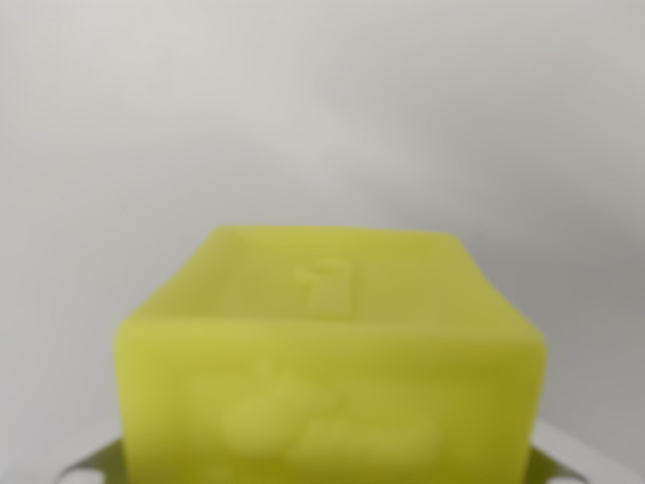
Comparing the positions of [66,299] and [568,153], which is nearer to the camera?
[568,153]

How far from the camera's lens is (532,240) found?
0.238 m

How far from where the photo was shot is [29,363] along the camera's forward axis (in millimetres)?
259

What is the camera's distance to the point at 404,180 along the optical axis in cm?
23.2

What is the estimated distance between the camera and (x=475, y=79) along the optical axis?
0.220m

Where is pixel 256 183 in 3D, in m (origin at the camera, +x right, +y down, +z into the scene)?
(-0.034, -0.028, 0.234)

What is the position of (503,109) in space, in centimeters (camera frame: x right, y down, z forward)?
(7.5, -5.8, 22.3)

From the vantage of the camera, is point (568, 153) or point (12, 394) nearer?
point (568, 153)

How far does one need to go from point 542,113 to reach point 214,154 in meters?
0.146

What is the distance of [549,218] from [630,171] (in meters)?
0.039

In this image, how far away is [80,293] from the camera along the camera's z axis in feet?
0.817

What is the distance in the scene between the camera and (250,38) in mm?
217

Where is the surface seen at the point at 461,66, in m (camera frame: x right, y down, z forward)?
(0.056, -0.075, 0.218)

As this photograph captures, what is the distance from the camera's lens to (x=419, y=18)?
0.700 feet

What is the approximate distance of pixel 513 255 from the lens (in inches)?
9.47

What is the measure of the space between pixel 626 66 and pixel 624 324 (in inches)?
4.68

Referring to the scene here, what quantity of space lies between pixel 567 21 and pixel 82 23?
203 millimetres

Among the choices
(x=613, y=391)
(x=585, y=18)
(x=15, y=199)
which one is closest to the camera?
(x=585, y=18)

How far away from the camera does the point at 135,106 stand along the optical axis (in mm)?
225

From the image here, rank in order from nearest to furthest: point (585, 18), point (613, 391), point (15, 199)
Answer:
point (585, 18) → point (15, 199) → point (613, 391)

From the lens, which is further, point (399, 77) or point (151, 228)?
point (151, 228)

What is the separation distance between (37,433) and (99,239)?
114mm

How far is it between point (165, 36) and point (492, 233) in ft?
0.552
